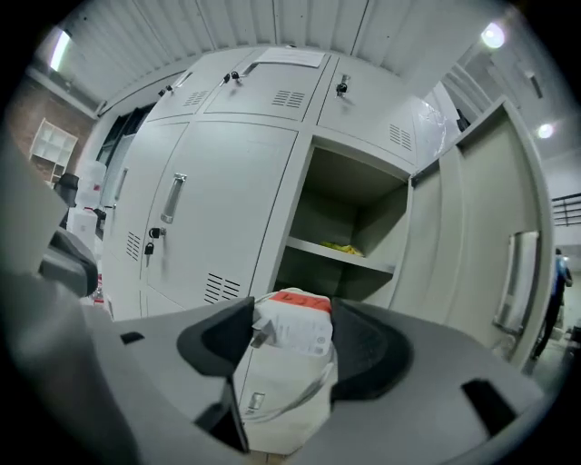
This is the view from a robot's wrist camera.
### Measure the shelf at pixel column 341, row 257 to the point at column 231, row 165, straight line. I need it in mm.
The distance is about 297 mm.

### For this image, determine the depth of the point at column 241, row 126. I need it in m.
Somewhere near 0.247 m.

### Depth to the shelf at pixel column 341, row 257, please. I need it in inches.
Approximately 11.3 in.

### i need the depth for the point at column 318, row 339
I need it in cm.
That's 7.8 cm.

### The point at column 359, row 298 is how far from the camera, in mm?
417 mm or so.

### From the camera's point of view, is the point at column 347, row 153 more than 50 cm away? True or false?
false

